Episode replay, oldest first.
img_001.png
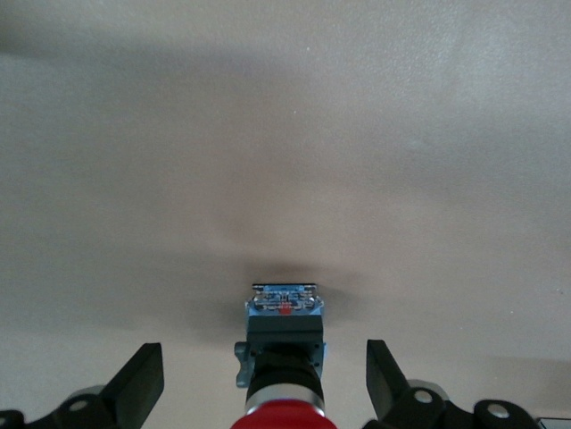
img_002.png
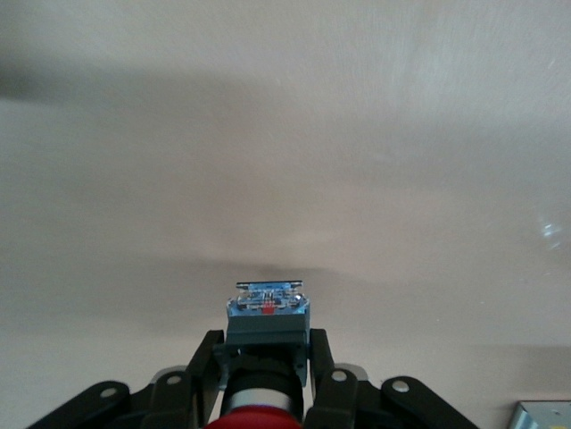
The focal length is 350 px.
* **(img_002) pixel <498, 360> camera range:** 0.23 meters
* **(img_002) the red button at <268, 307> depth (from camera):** 0.15 meters
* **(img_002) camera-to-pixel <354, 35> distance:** 0.15 meters
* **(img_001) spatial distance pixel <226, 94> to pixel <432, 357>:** 0.18 meters
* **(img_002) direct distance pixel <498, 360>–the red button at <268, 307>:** 0.18 meters
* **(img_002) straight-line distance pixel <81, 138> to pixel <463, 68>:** 0.18 meters
